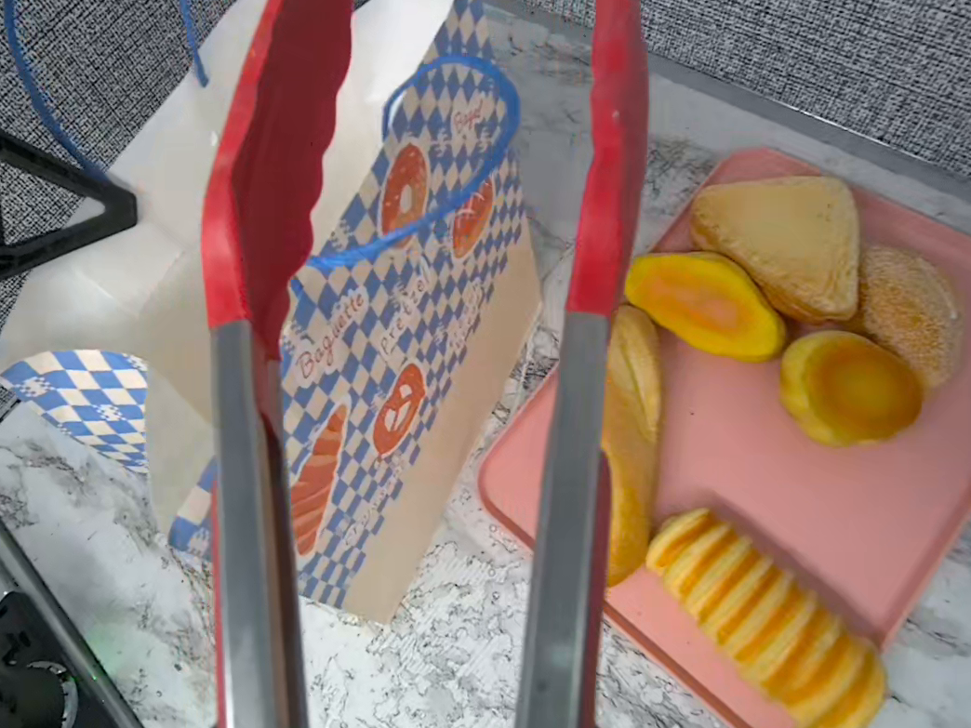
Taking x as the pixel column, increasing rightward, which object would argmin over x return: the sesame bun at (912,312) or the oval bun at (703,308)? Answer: The oval bun
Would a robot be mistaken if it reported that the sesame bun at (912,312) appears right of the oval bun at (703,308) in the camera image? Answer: No
